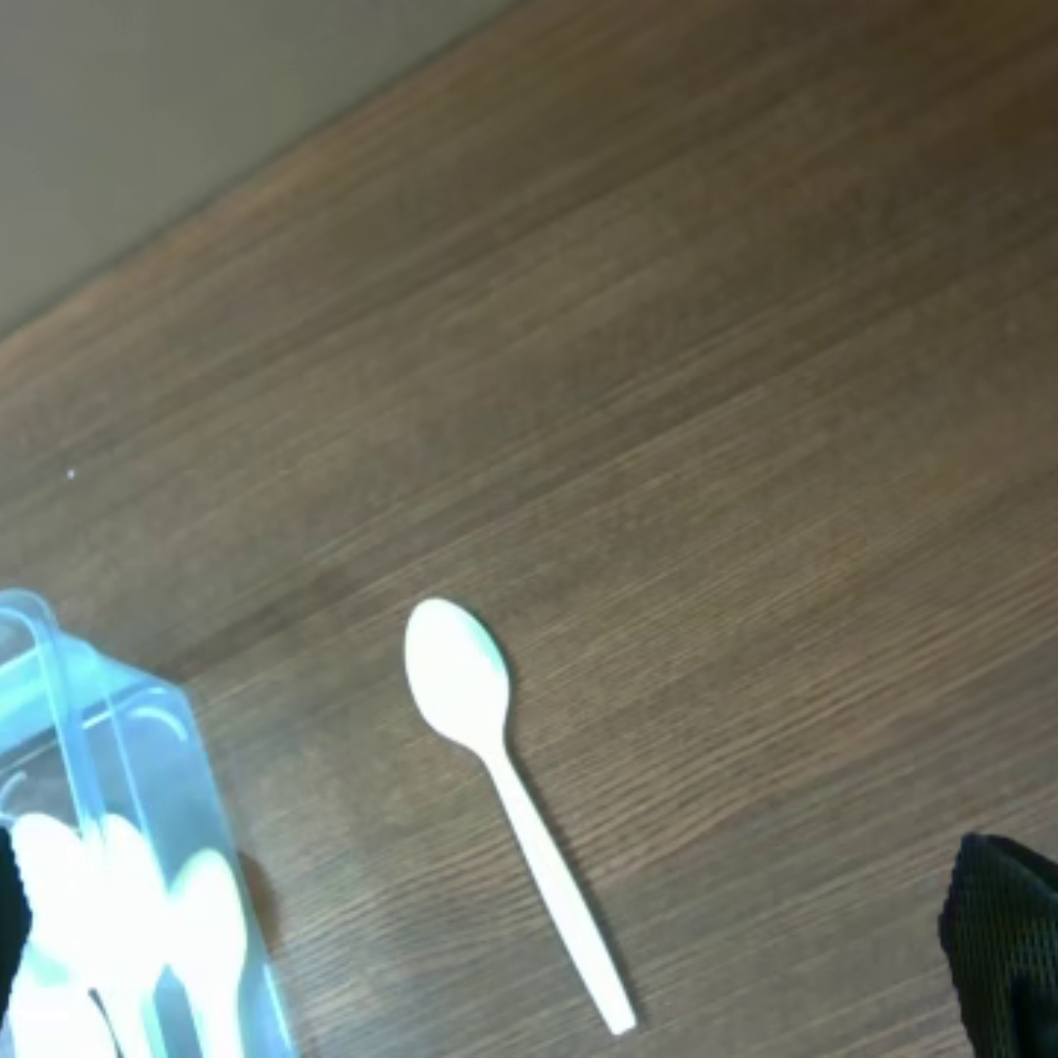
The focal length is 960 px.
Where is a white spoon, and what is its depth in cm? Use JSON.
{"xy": [207, 924], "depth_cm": 35.4}
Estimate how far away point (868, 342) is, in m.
0.37
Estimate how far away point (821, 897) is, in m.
0.31
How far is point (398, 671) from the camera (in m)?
0.38
